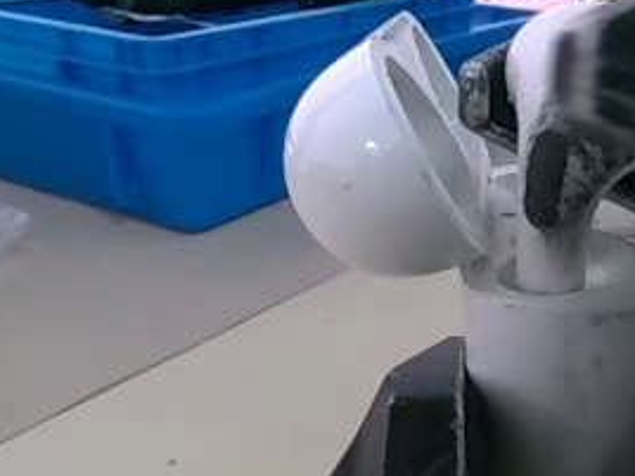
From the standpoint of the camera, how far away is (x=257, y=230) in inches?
16.95

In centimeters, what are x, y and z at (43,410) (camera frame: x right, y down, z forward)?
(-8.0, 5.2, 29.5)

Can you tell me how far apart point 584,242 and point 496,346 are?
1.1cm

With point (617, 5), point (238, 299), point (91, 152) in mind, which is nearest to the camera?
point (617, 5)

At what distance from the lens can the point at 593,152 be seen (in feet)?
0.224

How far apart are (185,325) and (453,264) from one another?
0.916ft

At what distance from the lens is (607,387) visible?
7.3 centimetres

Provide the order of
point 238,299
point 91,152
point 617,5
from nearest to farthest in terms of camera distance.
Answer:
point 617,5 → point 238,299 → point 91,152

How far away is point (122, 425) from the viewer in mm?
287

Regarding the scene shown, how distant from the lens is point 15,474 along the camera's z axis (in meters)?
0.266

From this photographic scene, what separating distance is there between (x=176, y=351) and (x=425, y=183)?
0.876ft

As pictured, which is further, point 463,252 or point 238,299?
point 238,299

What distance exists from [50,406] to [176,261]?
113 mm

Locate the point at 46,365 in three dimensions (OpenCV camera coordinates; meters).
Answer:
(-0.087, 0.042, 0.322)

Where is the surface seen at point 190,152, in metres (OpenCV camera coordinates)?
(-0.051, -0.035, 0.409)

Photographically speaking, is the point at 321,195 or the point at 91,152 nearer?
the point at 321,195

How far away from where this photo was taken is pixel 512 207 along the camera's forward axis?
7.6 cm

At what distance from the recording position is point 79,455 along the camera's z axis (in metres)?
0.273

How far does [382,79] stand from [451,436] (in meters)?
0.028

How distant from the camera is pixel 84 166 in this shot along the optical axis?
44.4cm

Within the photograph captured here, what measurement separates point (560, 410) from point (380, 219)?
2.1cm

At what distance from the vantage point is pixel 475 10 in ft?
2.027
